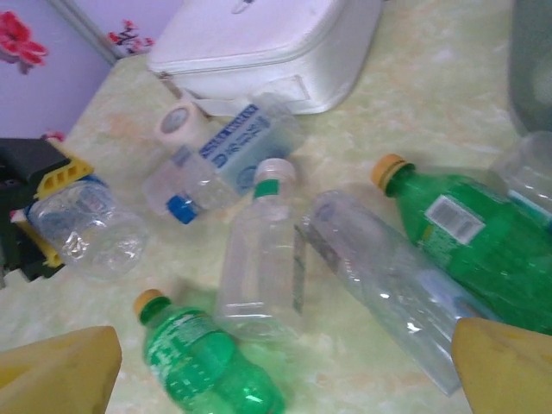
Relative to the camera, pixel (483, 69) sits at a depth of 13 inches.
Seen from the camera, pixel (201, 158) lies further off than pixel (471, 218) by about 6 inches.
Looking through the camera, pixel (296, 25) is about 13 inches away.
A straight line from pixel (471, 218) to pixel (321, 103) would be 9 inches long.
The photo places pixel (212, 274) at a depth of 13 inches.
